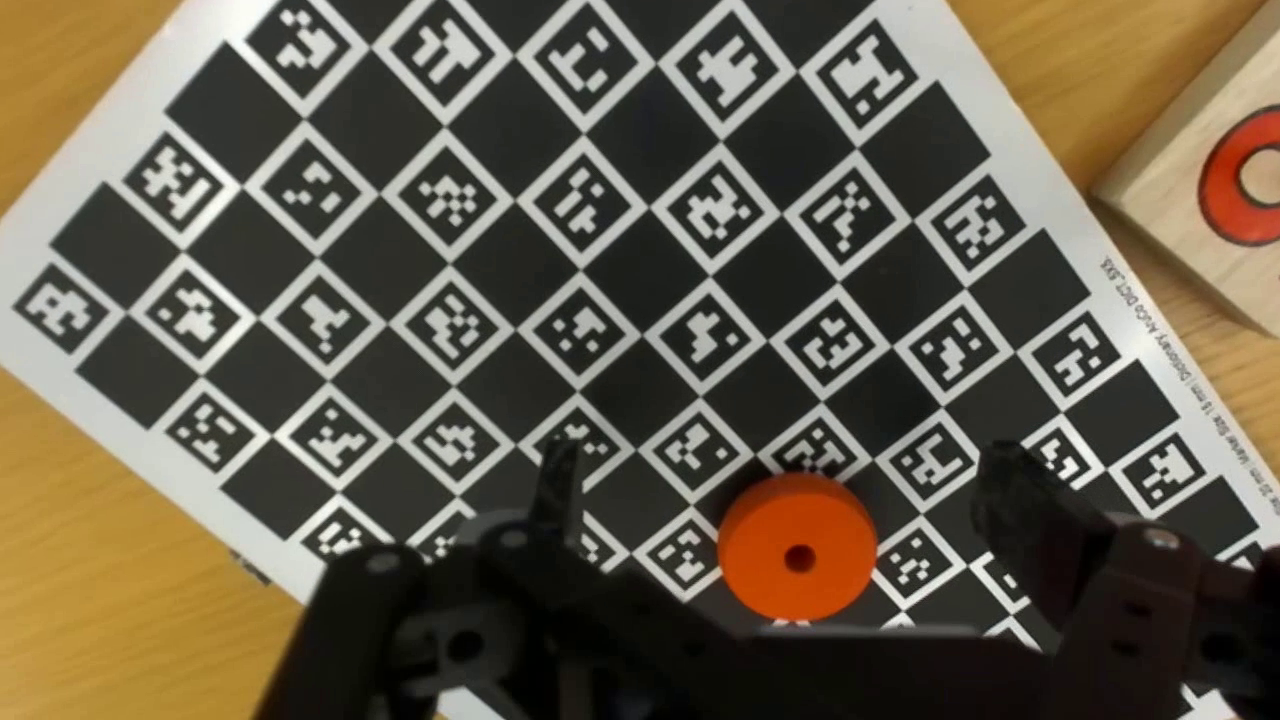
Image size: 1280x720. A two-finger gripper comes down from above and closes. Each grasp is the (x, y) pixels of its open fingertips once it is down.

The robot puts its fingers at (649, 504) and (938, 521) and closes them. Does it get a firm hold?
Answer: Yes

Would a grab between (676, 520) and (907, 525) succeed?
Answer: Yes

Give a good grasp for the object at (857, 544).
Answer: [[678, 575], [911, 495]]

